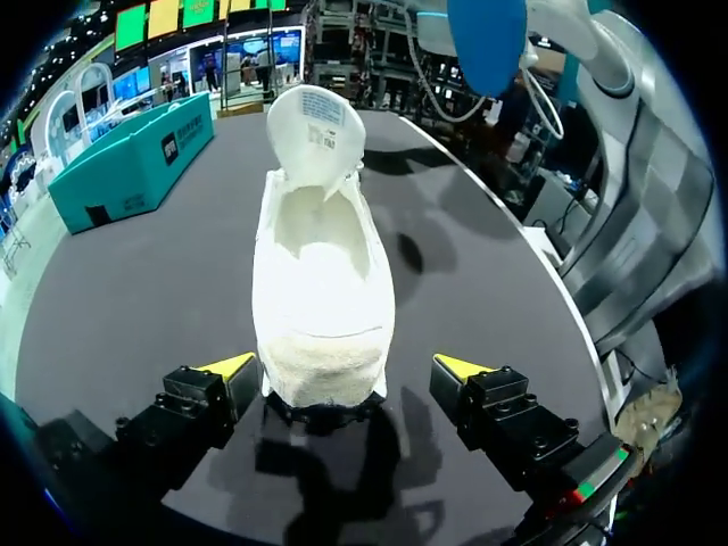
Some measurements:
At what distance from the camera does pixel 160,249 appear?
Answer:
approx. 23.5 cm
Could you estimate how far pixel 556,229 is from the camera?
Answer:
approx. 77.4 cm
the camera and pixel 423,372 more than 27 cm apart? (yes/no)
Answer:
no
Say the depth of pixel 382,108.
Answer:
approx. 200.6 cm
